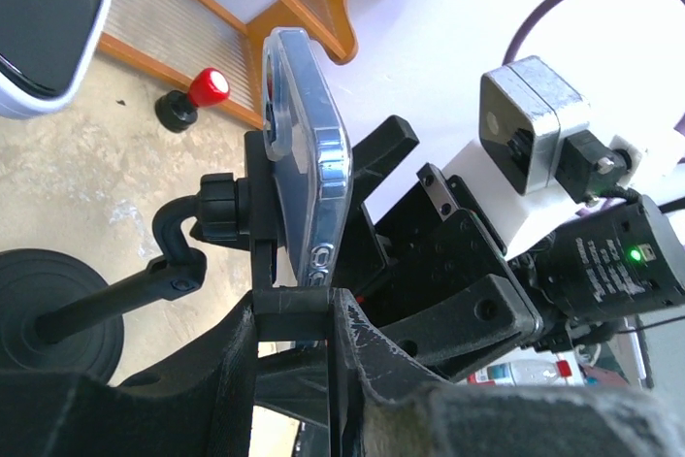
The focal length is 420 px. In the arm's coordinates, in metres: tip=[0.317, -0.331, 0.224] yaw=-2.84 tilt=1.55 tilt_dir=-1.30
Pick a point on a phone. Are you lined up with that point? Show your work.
Phone: at (304, 131)
Going straight down, the gripper lands at: (16, 409)
Offset right in the image: about -0.048 m (measured parallel to the ground, though from here the point appears right of the landing spot)
Offset up in the image: about 0.014 m
Image right, in the arm's axes = (cos(yaw), sin(yaw)) = (cos(-2.84), sin(-2.84)) = (-0.955, -0.297)
Image up, in the arm's axes = (-sin(yaw), cos(yaw)) = (0.297, -0.955)
Move = offset right * image right + offset up * image up = -0.048 * (-0.955, -0.297) + 0.014 * (0.297, -0.955) = (0.050, 0.001) m
Target = tip + move = (0.317, -0.331) + (0.050, 0.001) = (0.367, -0.330) m
Length of the move = sqrt(0.050^2 + 0.001^2) = 0.050 m
Lined up (within 0.02 m)? 0.050 >= 0.02, so no
